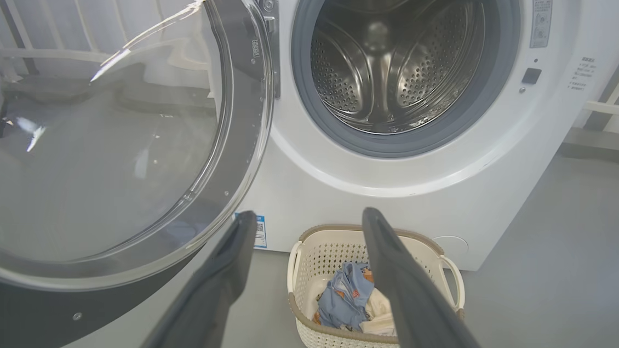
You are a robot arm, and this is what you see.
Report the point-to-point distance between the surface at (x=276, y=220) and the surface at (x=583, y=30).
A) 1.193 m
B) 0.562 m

B

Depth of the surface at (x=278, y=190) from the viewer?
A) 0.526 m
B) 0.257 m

A

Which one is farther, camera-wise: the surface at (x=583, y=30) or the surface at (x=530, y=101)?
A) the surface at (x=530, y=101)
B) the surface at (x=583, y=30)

A

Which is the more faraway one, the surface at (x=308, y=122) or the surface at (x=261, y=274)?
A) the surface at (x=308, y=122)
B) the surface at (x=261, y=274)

B

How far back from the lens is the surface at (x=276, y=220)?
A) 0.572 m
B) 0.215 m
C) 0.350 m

A

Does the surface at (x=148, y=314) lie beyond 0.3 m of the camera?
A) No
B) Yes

B

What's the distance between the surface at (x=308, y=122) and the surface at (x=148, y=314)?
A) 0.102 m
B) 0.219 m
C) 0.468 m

C

